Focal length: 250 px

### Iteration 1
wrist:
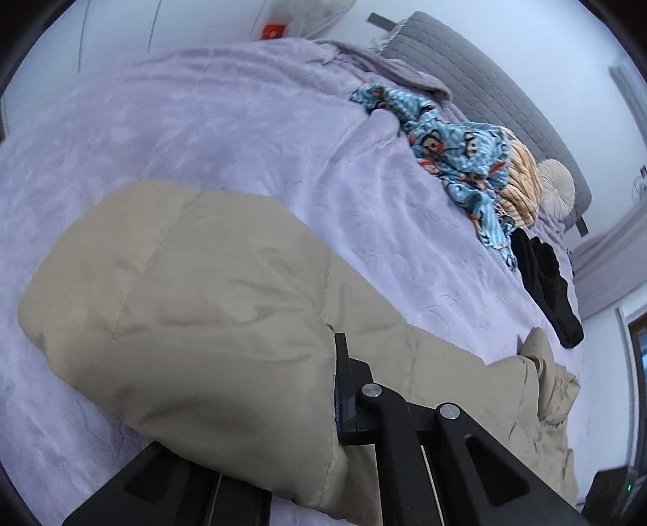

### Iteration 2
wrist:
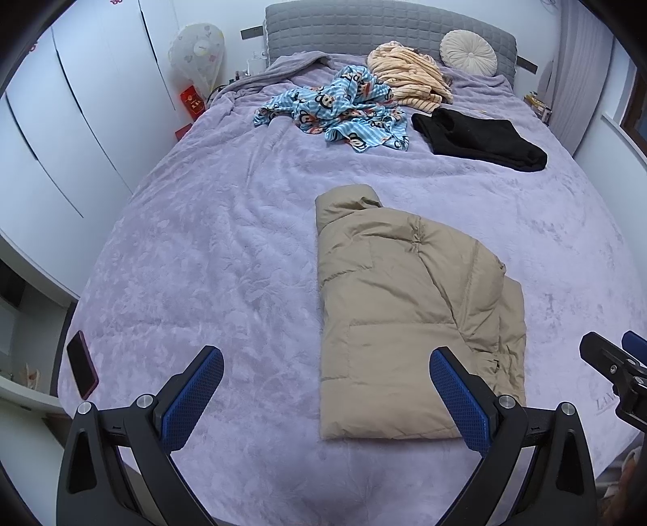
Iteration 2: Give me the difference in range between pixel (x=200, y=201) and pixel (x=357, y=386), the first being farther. Around 0.27 m
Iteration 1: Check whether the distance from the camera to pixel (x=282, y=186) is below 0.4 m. Yes
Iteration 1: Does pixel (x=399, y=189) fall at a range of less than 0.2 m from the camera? No
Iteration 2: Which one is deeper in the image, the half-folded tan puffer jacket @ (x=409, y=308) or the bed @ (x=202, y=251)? The bed
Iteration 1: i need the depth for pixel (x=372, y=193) Around 0.29 m
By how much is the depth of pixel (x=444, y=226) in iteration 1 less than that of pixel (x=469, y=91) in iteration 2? 0.53 m
